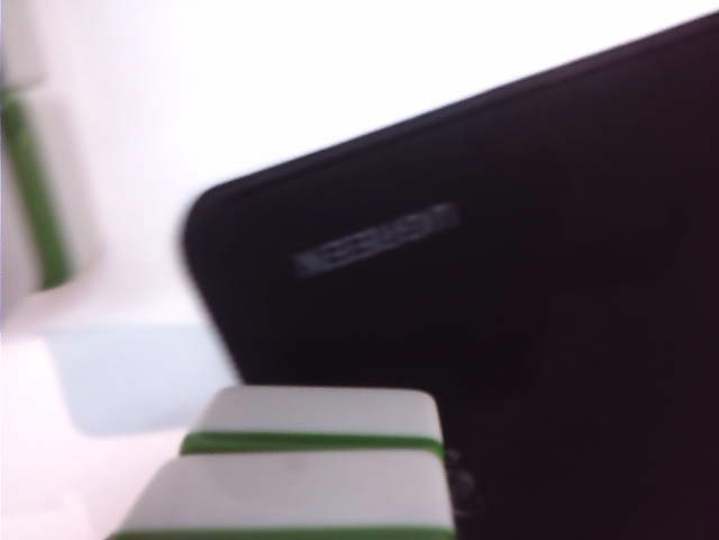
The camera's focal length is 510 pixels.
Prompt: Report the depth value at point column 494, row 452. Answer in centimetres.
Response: 14.7 centimetres

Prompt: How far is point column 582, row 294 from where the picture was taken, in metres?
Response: 0.132 metres

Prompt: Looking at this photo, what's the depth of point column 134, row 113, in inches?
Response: 4.0 inches

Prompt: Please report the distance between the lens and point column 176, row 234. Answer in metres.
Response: 0.112 metres

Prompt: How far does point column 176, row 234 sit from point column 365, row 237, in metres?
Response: 0.041 metres

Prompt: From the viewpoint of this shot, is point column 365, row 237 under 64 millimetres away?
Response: no

